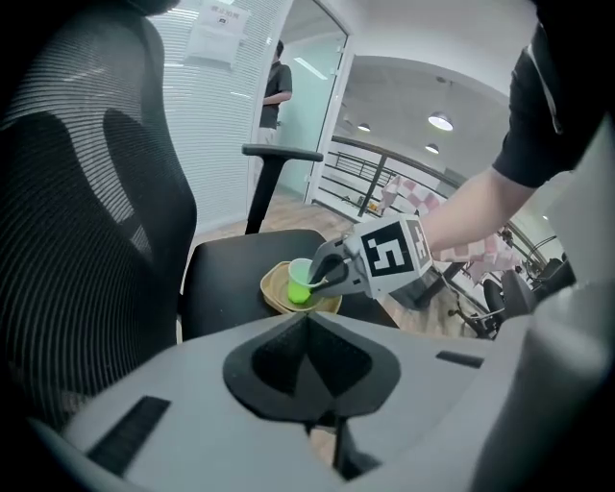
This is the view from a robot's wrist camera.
Query: Which is more close to camera, the green cup at (300, 282) or the tan bowl at (277, 290)?
1. the tan bowl
2. the green cup
Result: 2
Query: Tell me the distance between the camera and point (241, 191).
1. 0.570 metres
2. 1.190 metres
Result: 2
Query: what depth is point (323, 124) at
1. 0.511 metres
2. 0.863 metres
3. 1.456 metres
4. 2.459 metres
Result: 3
